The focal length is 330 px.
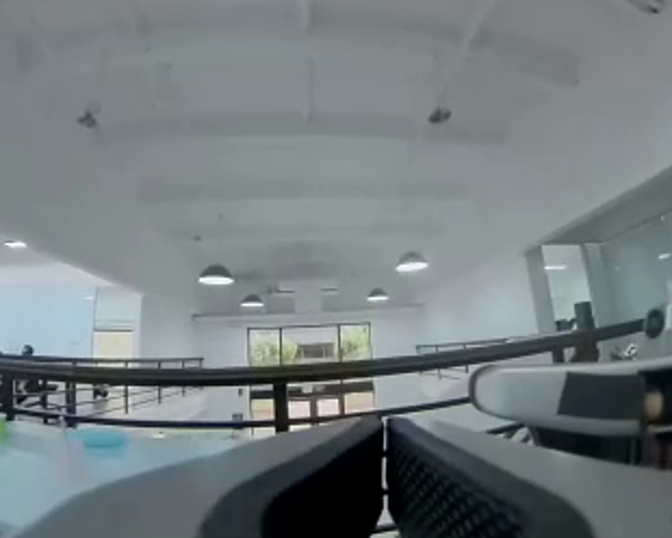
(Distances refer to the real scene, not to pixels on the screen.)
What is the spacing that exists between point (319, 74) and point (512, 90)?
2.283 meters

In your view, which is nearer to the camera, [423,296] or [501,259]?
[501,259]

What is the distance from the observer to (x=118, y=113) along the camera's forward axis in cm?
347.1

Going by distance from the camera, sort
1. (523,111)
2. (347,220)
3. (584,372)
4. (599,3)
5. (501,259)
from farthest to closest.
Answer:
(347,220), (501,259), (523,111), (599,3), (584,372)

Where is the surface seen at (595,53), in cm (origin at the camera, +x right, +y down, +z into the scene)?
(268.8, -232.8, 246.0)

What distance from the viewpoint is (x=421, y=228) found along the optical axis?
22.304ft

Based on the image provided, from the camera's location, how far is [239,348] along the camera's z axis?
7.037 metres

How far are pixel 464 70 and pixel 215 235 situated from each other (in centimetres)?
526.0

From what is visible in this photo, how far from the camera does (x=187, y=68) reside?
9.872 feet

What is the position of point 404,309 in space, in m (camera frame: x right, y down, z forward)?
(1.508, 0.904, 7.188)

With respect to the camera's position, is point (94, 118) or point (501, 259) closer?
point (94, 118)

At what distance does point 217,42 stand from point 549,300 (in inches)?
209.44

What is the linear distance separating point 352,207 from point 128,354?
4938 millimetres

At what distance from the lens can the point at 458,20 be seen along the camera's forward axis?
243.1 cm

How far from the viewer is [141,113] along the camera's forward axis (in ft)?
11.641

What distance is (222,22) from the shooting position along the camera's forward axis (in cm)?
248.1

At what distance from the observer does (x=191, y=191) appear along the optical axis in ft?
17.238

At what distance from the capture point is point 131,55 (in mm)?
2513

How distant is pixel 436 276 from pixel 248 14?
248.63 inches

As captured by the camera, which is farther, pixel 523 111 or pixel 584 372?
pixel 523 111

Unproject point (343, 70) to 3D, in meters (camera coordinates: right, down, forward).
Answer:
(0.037, -2.105, 3.180)

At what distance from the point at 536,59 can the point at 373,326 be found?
577.1 cm

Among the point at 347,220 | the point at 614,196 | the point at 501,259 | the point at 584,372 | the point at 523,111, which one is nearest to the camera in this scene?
the point at 584,372
